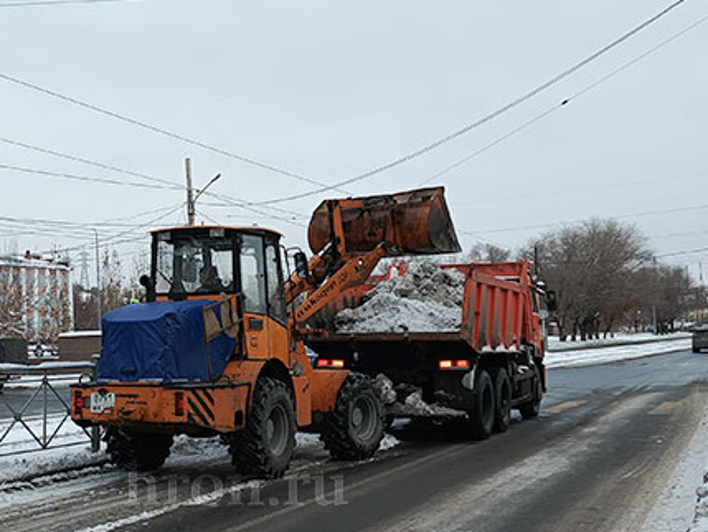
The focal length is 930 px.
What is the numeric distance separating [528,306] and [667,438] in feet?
14.6

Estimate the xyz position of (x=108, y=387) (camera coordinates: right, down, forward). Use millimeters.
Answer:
(-2794, 1381, 10302)

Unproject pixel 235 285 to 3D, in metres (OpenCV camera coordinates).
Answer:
(-1.44, 0.23, 11.08)

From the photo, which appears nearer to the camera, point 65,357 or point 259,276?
point 259,276

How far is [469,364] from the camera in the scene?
1468 centimetres

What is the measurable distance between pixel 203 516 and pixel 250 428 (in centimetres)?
202

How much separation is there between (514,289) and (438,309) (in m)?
2.98

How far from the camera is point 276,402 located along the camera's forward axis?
11029 mm

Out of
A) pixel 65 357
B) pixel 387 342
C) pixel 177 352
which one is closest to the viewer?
pixel 177 352

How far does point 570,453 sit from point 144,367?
6.18m

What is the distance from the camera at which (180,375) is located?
10.1 m

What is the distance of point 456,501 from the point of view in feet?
31.1

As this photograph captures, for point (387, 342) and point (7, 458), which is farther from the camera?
point (387, 342)

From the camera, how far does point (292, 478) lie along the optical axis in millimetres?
11059

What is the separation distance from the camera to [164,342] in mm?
10101

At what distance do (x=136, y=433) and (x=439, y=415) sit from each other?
18.7 feet

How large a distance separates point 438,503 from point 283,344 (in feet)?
10.3

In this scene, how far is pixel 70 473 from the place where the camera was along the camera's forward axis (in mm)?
11333

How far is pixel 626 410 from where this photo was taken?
19.9 meters

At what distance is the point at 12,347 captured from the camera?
2974 centimetres

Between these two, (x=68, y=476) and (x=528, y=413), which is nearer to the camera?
(x=68, y=476)

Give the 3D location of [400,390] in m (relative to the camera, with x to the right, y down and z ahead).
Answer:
(0.68, 1.93, 14.60)

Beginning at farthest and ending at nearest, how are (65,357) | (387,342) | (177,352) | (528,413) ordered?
1. (65,357)
2. (528,413)
3. (387,342)
4. (177,352)
